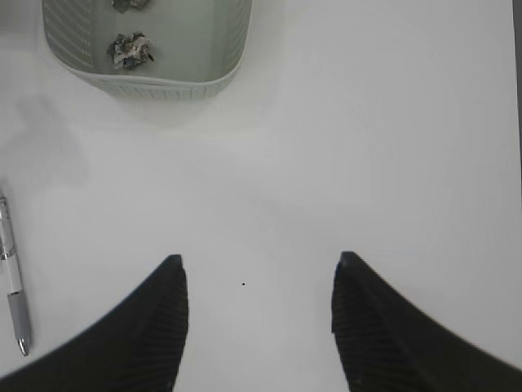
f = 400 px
What direction, left or right, puts the gripper in line with the basket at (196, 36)? Answer: left
How much more forward travel do the fingers need to be level with the basket (cm)? Answer: 32.2 centimetres
Range to the white pen (cm)? Answer: 34.8 centimetres
In the wrist-mounted camera's picture, how far above or below the tool's aim does the white pen appear (cm)? Answer: 16.5 centimetres down
Am I supposed to move up or down in my camera frame to point at the basket? Answer: up
